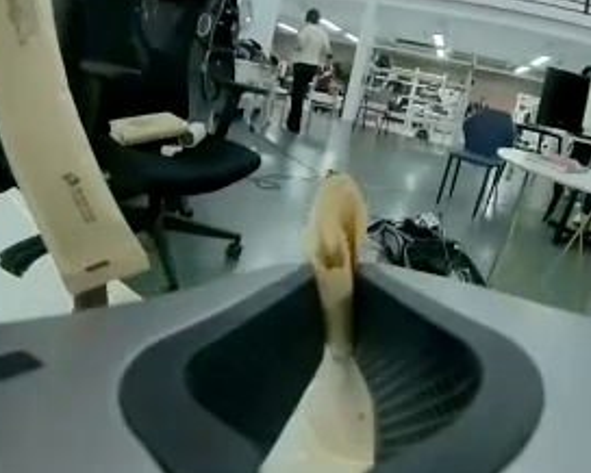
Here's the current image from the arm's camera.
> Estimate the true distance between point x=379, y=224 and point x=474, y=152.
Around 1.20m
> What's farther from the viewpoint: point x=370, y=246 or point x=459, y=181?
Point x=459, y=181
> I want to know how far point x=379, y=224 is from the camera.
Around 1.82m
